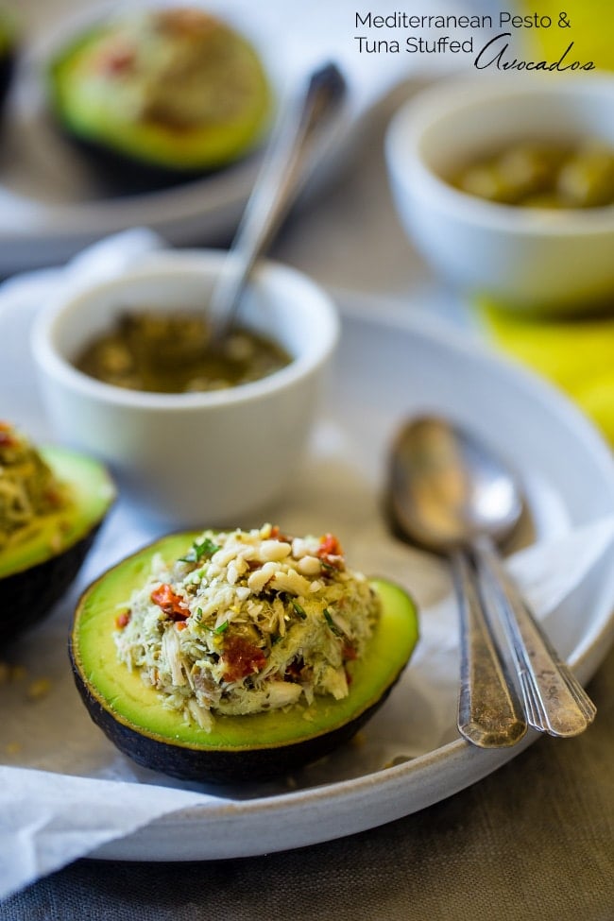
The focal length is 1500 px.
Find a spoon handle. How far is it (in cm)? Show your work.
Position in the image: (276, 188)
Edges: (212, 339), (332, 65)
Size in pixels = sqrt((332 - 212)^2 + (339 - 65)^2) = 299 px
Real size ≈ 10.6 cm
Distance from the camera = focal length * real size / size in pixels = 1500 * 10.6 / 299 = 53.2 cm
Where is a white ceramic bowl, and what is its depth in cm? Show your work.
Position in the image: (192, 426)
Edges: (39, 369), (314, 409)
Size in pixels = sqrt((314 - 39)^2 + (409 - 369)^2) = 278 px
Real size ≈ 8.8 cm
Distance from the camera = focal length * real size / size in pixels = 1500 * 8.8 / 278 = 47.5 cm
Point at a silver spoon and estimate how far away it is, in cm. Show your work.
Position in the image: (467, 529)
Edges: (424, 418), (540, 730)
Size in pixels = sqrt((540 - 424)^2 + (730 - 418)^2) = 333 px
Real size ≈ 10.3 cm
Distance from the camera = focal length * real size / size in pixels = 1500 * 10.3 / 333 = 46.4 cm
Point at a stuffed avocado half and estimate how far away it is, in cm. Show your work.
Position in the image: (237, 653)
Edges: (73, 667), (416, 636)
Size in pixels = sqrt((416 - 73)^2 + (667 - 636)^2) = 344 px
Real size ≈ 8.5 cm
Distance from the camera = focal length * real size / size in pixels = 1500 * 8.5 / 344 = 37.1 cm
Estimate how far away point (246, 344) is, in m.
0.516
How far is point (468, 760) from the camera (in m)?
0.361
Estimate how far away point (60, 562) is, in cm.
41.9
